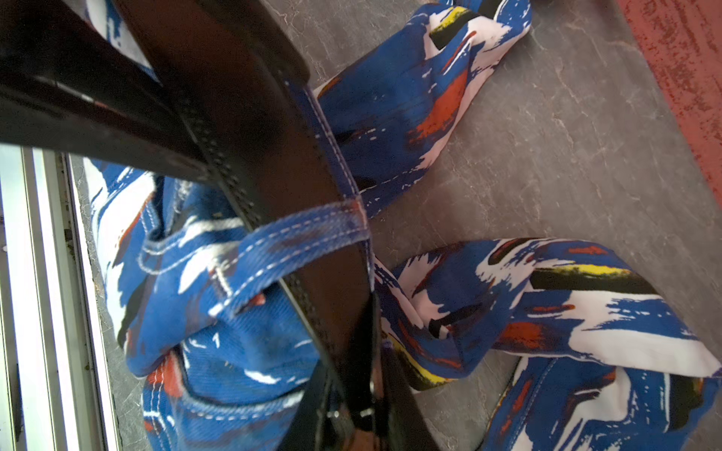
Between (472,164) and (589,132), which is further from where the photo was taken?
(589,132)

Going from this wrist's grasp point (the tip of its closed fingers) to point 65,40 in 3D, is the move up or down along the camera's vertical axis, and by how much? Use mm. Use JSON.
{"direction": "up", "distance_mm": 87}

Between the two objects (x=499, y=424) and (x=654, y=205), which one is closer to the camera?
(x=499, y=424)

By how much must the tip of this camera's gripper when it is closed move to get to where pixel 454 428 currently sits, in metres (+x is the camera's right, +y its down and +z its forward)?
(0.098, 0.143, 0.158)

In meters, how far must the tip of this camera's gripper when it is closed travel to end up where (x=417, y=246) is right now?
0.198

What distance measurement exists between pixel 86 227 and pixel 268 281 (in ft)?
1.006

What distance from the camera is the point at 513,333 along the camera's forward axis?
0.257 meters

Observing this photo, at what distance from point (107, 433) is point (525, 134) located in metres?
0.525

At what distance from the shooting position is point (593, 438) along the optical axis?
24.5cm

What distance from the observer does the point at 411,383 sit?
196 mm

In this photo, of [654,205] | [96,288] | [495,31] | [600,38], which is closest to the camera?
[96,288]

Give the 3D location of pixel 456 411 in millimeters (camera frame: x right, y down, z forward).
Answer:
(101, 180, 256)

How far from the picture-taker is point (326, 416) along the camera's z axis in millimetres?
67

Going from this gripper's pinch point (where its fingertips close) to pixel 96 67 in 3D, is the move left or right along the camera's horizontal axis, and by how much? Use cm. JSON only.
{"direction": "left", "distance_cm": 6.0}

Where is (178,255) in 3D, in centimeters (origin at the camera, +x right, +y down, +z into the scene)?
(-5.3, 0.9, 7.5)

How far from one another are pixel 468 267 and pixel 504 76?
24.0 centimetres

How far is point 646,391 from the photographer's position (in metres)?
0.246

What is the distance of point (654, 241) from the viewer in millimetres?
309

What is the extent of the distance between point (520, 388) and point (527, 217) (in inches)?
6.76

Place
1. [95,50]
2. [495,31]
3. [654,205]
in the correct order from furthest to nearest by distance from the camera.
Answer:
1. [654,205]
2. [495,31]
3. [95,50]

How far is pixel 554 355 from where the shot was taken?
25.7cm

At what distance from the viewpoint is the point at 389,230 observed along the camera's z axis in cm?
27.9

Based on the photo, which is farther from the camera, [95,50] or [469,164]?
[469,164]

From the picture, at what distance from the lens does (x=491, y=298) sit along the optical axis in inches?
9.68

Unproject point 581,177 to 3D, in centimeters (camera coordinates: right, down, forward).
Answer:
(28.0, -5.0, 31.3)

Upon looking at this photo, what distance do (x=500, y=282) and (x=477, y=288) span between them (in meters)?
0.023

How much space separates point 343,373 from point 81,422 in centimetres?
31.8
